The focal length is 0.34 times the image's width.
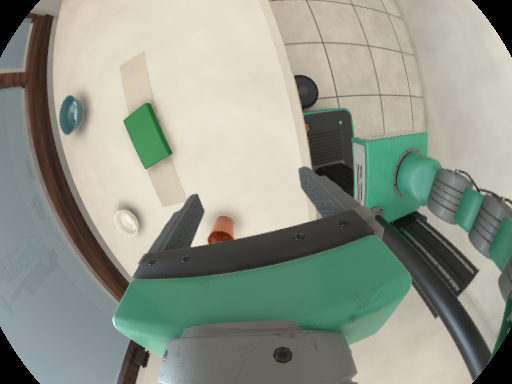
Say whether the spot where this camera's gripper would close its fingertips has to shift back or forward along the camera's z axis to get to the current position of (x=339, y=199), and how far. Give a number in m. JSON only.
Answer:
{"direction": "back", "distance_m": 0.084}

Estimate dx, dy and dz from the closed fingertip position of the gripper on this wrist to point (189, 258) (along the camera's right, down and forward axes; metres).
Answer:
(-0.022, 0.031, -0.116)

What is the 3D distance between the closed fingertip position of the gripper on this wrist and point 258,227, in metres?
0.393

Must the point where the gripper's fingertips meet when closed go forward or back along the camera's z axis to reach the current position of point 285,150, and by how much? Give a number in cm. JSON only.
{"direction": "forward", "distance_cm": 27.8}

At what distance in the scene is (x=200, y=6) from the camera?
0.899 feet

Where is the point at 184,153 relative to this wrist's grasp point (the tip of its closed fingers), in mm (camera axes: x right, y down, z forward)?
(-194, -107, 269)

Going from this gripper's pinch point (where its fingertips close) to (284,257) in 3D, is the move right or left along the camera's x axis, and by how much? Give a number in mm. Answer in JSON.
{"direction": "right", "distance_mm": 17}

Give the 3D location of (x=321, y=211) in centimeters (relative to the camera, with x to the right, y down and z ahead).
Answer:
(5.1, 1.5, 12.7)

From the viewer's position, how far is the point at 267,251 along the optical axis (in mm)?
64

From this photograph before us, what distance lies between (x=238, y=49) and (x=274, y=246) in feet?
1.596

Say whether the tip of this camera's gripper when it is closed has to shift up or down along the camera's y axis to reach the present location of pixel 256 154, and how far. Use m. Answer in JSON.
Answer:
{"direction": "up", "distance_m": 0.100}

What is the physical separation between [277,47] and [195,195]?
17.24 inches

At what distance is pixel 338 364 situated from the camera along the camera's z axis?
0.023 meters

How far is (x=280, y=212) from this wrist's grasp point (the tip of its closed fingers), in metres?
0.371

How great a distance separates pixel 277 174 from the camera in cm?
49.1

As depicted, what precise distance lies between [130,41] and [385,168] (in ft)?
2.807

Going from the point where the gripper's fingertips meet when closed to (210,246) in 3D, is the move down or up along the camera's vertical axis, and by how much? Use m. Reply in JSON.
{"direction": "down", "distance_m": 0.026}

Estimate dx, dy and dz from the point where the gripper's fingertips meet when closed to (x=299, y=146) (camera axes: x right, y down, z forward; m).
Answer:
(0.127, -0.124, 0.275)

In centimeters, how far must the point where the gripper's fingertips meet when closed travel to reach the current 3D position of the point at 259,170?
30.5

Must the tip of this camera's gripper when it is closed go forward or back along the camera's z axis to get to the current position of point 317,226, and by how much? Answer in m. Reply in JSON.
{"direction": "back", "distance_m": 0.116}
